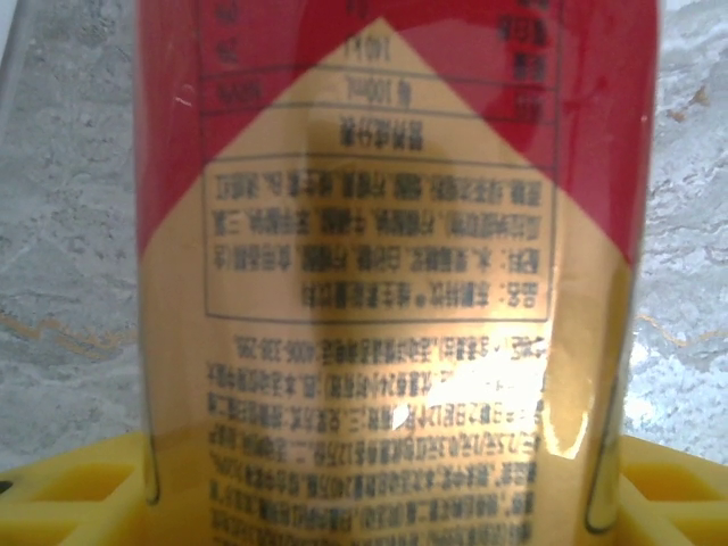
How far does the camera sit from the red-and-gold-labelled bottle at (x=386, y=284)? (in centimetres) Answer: Depth: 5.0 cm.
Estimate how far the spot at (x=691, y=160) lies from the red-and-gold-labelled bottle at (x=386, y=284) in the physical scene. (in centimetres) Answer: That's roughly 10.0 cm.
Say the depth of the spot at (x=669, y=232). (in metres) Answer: Roughly 0.107 m.
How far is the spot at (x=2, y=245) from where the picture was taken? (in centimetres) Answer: Roughly 9.7 cm from the viewpoint.
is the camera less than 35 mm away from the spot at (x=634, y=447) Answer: no
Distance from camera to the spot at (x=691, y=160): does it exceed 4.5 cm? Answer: yes
